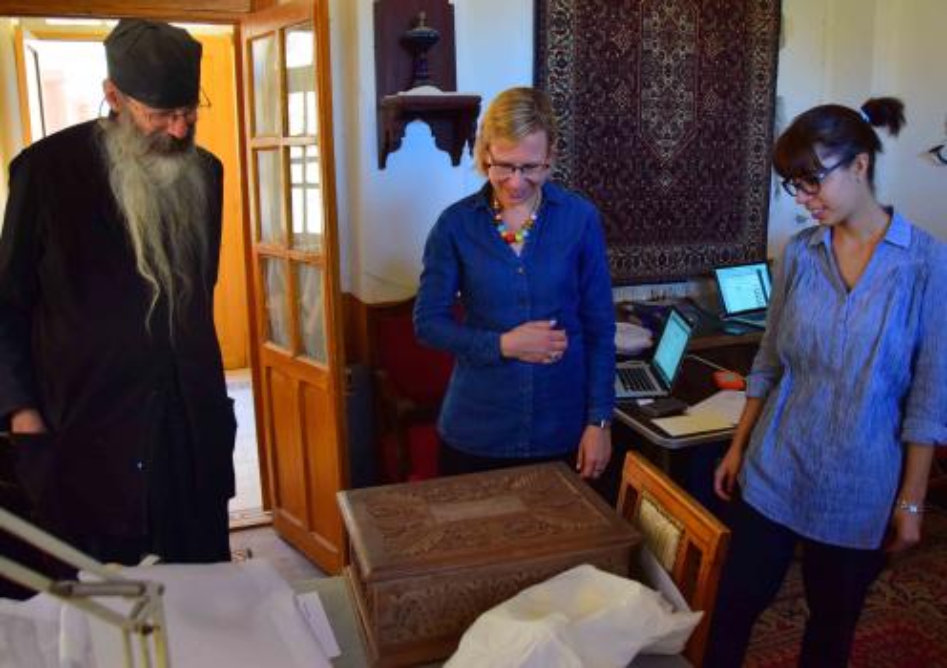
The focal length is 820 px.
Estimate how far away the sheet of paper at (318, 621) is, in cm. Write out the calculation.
Edge pixels: (304, 592), (335, 658)
Real size ≈ 10.0 cm
Apparent size = √((335 − 304)² + (658 − 592)²) = 73 px
Depth = focal length × real size / apparent size = 820 × 10.0 / 73 = 112.3 cm
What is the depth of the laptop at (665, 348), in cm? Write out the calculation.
Edge pixels: (691, 323), (617, 398)
Real size ≈ 31.8 cm
Apparent size = √((691 − 617)² + (398 − 323)²) = 105 px
Depth = focal length × real size / apparent size = 820 × 31.8 / 105 = 248.3 cm
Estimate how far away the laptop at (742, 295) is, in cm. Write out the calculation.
Edge pixels: (758, 262), (757, 328)
Real size ≈ 26.4 cm
Apparent size = √((758 − 757)² + (328 − 262)²) = 66 px
Depth = focal length × real size / apparent size = 820 × 26.4 / 66 = 328.0 cm
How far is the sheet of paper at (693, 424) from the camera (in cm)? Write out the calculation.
Edge pixels: (658, 429), (728, 420)
Real size ≈ 19.1 cm
Apparent size = √((728 − 658)² + (429 − 420)²) = 71 px
Depth = focal length × real size / apparent size = 820 × 19.1 / 71 = 220.6 cm
